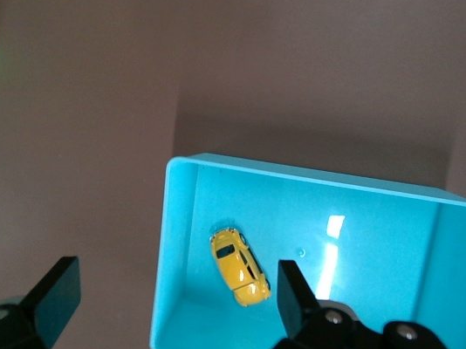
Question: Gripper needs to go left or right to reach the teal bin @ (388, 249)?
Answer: right

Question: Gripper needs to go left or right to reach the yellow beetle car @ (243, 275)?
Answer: right

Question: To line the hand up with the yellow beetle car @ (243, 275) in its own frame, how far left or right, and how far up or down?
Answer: 6.3 centimetres right, 13.6 centimetres down

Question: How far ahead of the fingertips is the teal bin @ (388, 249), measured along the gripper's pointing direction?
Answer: 23.7 centimetres

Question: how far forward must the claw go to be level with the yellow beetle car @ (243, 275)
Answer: 24.7 centimetres

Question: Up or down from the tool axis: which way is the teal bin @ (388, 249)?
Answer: down

